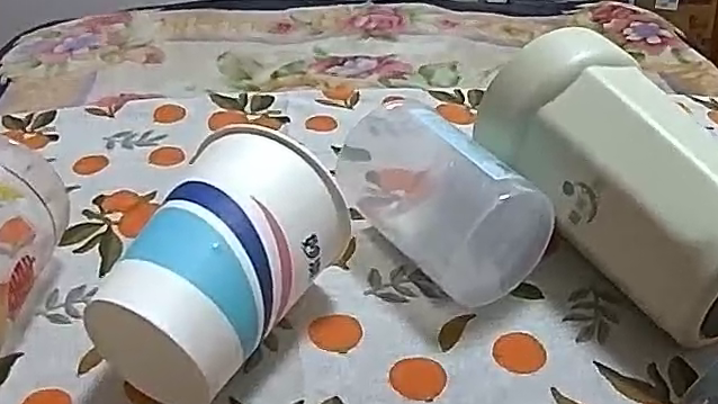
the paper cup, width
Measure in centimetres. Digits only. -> 5.4
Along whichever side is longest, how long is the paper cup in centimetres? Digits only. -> 10.0
